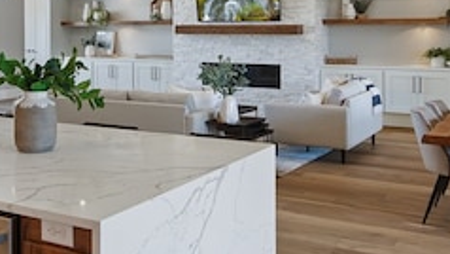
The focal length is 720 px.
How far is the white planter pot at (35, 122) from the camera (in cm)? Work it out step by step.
Edge pixels: (35, 91), (35, 153)
Actual span ≈ 25.4 cm
Span in pixels = 153 - 91 = 62 px
Distance = focal length × actual span / span in pixels = 720 × 25.4 / 62 = 295.0 cm
